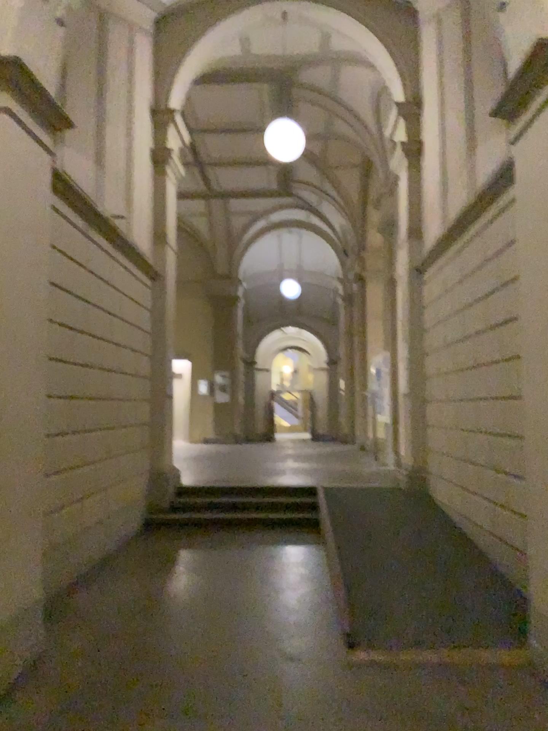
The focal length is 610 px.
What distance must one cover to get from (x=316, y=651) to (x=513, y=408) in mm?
2235

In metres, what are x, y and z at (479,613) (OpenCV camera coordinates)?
(1.31, 1.62, 3.86)

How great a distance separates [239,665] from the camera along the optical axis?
3.25m

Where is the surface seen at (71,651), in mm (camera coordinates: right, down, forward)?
(-1128, 1643, 3414)

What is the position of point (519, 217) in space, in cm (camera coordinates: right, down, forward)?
(137, -78, 340)

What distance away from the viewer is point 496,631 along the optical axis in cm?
362

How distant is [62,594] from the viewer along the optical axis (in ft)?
14.3

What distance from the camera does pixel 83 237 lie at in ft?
16.0

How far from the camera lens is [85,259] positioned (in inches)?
194

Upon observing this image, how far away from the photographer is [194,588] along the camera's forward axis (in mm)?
4539

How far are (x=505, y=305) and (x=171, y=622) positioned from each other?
10.5 ft

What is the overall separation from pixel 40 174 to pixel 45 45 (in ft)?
2.36

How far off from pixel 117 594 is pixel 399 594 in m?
2.02

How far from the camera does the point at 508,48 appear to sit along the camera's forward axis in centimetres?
349

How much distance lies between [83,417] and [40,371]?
1.61 meters

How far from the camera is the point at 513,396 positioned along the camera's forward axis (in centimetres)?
450

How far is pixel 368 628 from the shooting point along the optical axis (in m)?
3.70
